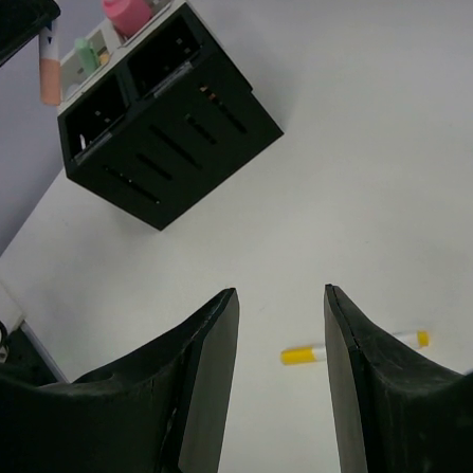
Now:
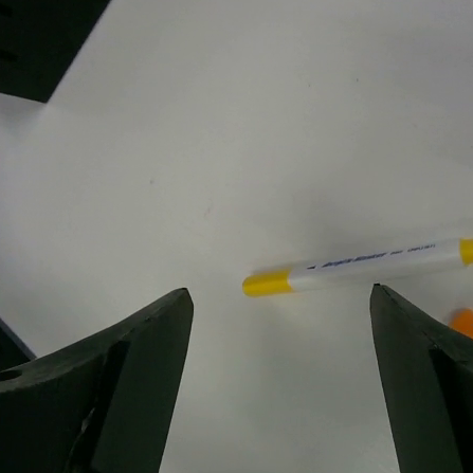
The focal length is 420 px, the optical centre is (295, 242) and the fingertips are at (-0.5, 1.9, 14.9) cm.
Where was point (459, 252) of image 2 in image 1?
[417, 338]
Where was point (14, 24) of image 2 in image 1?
[169, 184]
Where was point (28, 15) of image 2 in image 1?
[178, 180]
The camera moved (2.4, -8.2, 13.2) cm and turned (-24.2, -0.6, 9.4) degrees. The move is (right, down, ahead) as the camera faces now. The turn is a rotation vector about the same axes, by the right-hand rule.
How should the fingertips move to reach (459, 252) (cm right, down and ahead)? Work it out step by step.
Match in image 1: (417, 338)
Lens distortion: small
Without the rotation = (417, 338) rotated by (24.2, 0.6, -9.4) degrees = (422, 137)
Parallax in y = 137 − 252 = -115 px
Pixels from centre = 137 − 242 = -105 px
Depth = (focal length × move down − pixels from centre × move ahead) / parallax = (420 × (-8.2) − (-105) × 13.2) / (-115) = (-3444 − (-1386)) / (-115) = -2058 / (-115) = 17.9 cm
Right of the camera = (x − centre x) × depth / focal length = (459 − 295) × 17.9 / 420 = 7.0 cm
Down from the camera = (y − centre y) × depth / focal length = (252 − 242) × 17.9 / 420 = 0.4 cm
Offset = (right, down, depth) − fingertips = (7.0, 0.4, 17.9) − (-0.5, 1.9, 14.9) = (7.5, -1.5, 3.0) cm
Between the fingers? no
